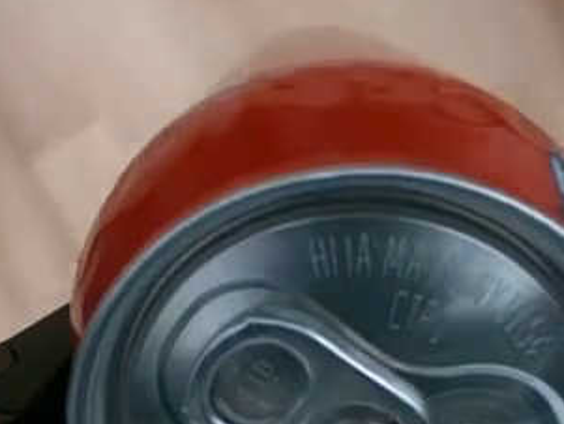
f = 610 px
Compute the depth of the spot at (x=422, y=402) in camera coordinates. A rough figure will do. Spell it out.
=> three inches
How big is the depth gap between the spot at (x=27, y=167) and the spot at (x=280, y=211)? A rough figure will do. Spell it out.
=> nine inches
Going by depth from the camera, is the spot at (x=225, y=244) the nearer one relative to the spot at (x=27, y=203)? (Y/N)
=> Y
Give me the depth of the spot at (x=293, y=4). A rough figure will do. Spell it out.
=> eleven inches
